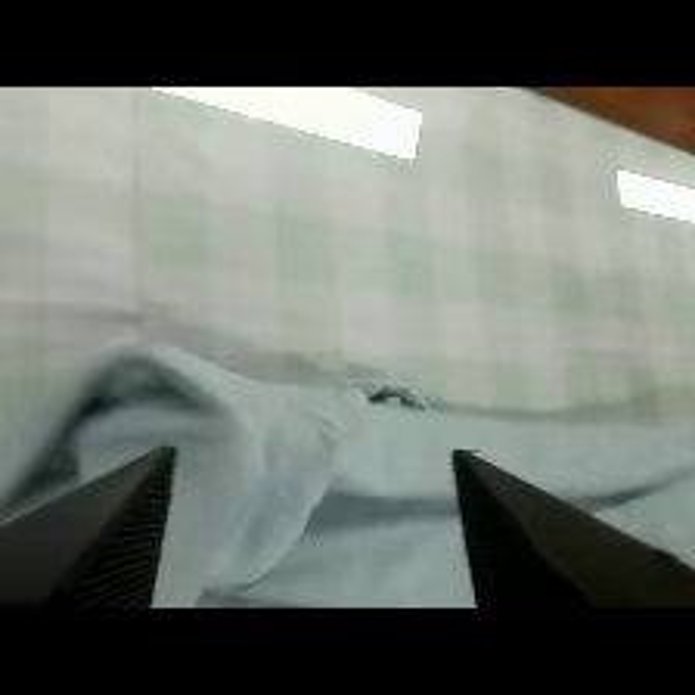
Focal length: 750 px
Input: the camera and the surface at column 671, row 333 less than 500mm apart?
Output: No.
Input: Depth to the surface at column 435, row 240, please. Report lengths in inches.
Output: 18.6in.
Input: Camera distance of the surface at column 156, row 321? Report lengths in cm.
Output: 34.5cm.
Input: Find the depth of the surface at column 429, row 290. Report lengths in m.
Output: 0.460m.
